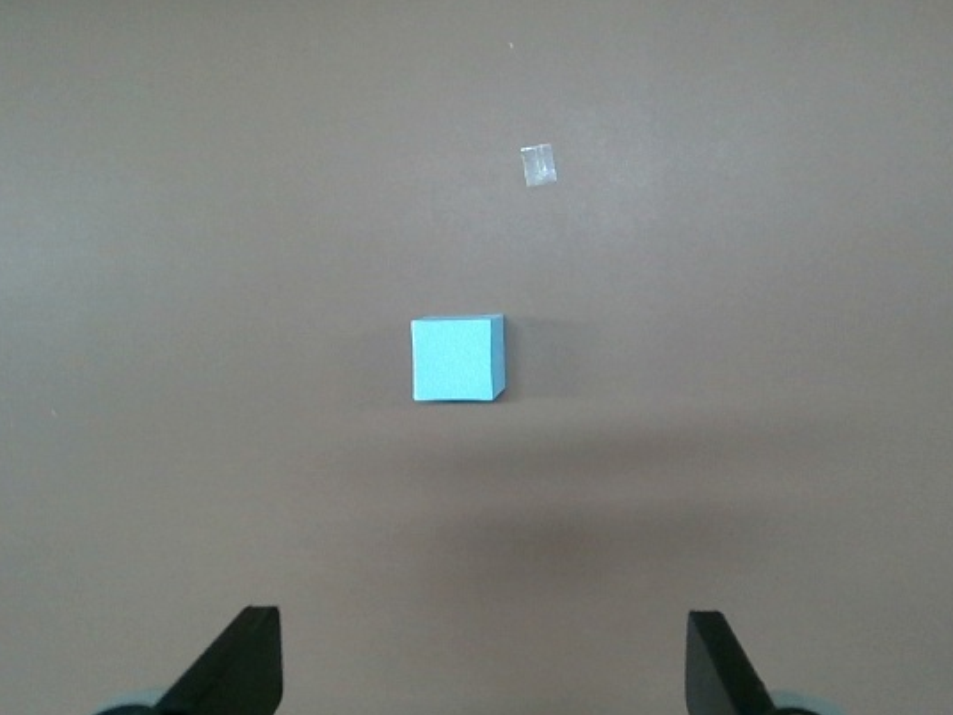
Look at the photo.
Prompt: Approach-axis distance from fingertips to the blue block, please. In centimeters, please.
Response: 33.5

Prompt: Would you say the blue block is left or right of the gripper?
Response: left

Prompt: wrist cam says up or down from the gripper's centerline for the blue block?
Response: up

